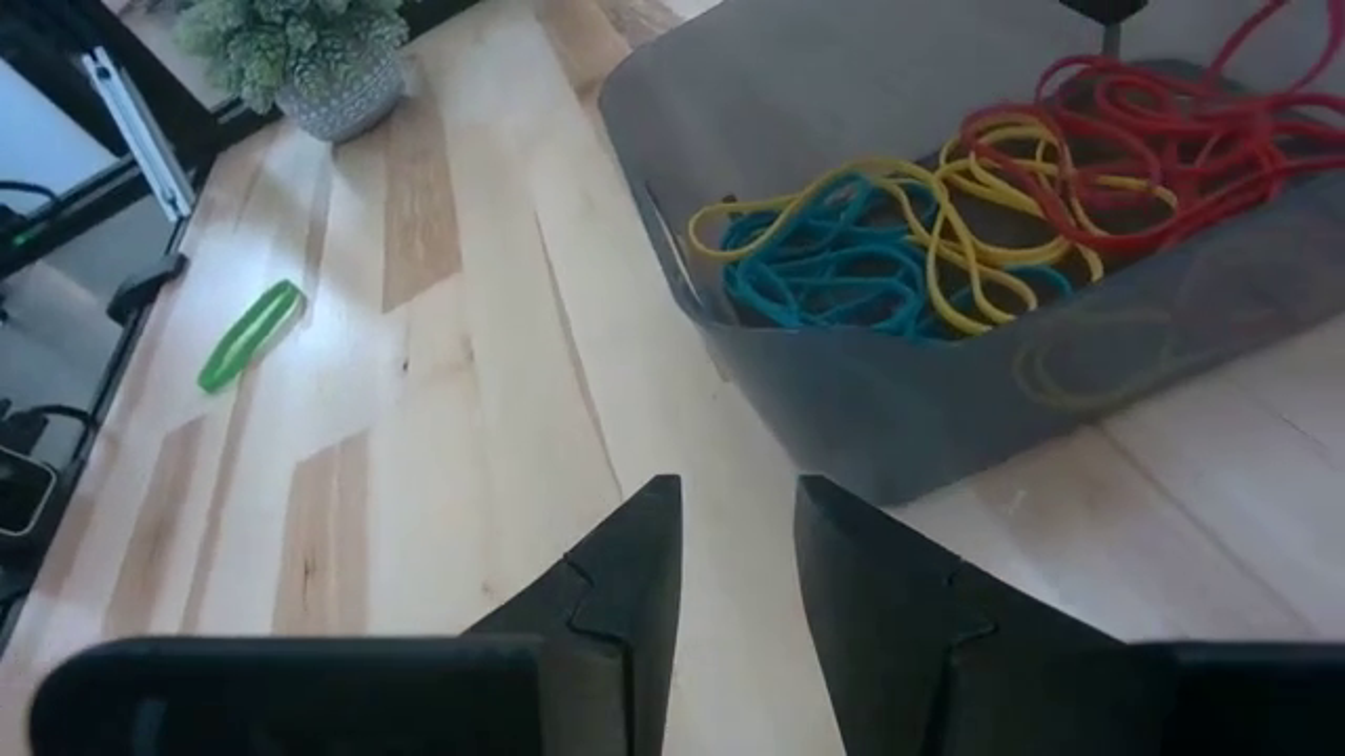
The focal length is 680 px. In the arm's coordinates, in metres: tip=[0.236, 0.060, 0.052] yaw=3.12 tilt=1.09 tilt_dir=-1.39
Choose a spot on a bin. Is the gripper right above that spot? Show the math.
Bin: at (883, 429)
Where the gripper would land: (831, 645)
Offset right in the picture ≈ 0.023 m
Offset up in the picture ≈ 0.031 m
Picture right, in the arm's axes = (cos(yaw), sin(yaw)) = (cos(3.12), sin(3.12)) = (-1.000, 0.022)
Picture up, in the arm's axes = (-sin(yaw), cos(yaw)) = (-0.022, -1.000)
Move = offset right · picture right + offset up · picture up = 0.023 · (-1.000, 0.022) + 0.031 · (-0.022, -1.000) = (-0.024, -0.030) m
Target = tip + move = (0.236, 0.060) + (-0.024, -0.030) = (0.212, 0.030) m
Distance to move = √((-0.024)² + (-0.030)²) = 0.038 m
Lined up (within 0.02 m)? 0.038 ≥ 0.02, so no
